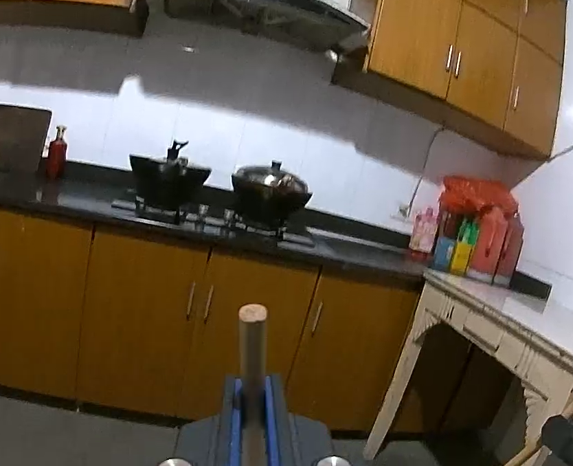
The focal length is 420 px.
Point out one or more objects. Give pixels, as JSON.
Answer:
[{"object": "wooden chopstick", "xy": [253, 345]}]

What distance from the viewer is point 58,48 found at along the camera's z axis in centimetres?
161.0

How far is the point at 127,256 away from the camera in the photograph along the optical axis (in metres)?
1.291

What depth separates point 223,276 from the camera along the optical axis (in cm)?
138.1

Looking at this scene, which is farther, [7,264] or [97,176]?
[97,176]

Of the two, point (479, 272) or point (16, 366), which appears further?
point (479, 272)

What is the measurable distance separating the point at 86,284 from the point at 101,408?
0.528 m

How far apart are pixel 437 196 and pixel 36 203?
6.228 feet

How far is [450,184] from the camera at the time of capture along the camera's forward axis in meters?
2.124

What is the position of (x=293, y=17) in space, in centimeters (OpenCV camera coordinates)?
(4.2, -86.1, 152.9)

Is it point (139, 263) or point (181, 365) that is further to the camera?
point (181, 365)

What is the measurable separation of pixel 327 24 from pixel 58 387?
171.7cm

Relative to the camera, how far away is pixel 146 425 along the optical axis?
1.416 m

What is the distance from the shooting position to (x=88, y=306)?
1.286m

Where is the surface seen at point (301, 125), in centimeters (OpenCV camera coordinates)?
(7.7, -50.8, 194.8)

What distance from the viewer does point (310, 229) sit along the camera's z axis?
2.012 metres

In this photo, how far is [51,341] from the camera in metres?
1.273

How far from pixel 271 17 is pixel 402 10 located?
554mm
